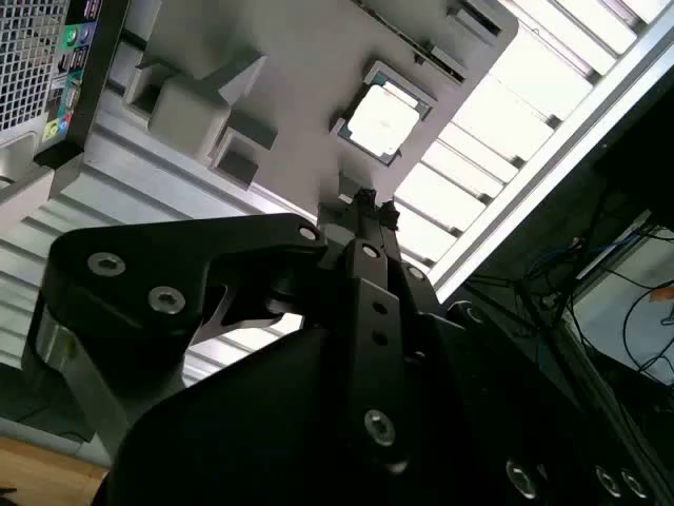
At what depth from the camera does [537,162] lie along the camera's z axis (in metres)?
0.347

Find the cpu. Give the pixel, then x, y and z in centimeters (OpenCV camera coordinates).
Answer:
(385,116), at (3.8, -9.9, 30.8)

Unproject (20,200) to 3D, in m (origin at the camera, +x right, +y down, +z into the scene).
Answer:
(-0.206, -0.033, 0.270)

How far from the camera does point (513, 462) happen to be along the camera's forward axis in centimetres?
6.7

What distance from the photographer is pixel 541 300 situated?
1.412 metres

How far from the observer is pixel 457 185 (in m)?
0.361

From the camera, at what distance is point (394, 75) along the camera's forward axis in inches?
11.67

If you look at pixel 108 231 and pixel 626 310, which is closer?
pixel 108 231

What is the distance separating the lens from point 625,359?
145.9 cm

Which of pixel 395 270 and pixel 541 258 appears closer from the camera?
pixel 395 270

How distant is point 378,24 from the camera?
0.289 meters

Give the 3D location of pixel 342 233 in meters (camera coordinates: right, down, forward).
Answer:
(0.003, -0.006, 0.140)

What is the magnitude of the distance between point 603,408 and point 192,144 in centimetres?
126.0

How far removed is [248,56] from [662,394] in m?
2.084

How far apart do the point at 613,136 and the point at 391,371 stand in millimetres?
1399

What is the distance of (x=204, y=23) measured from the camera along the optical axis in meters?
0.291

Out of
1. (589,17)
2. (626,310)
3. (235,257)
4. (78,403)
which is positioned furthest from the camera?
(626,310)

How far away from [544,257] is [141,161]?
130.9 centimetres
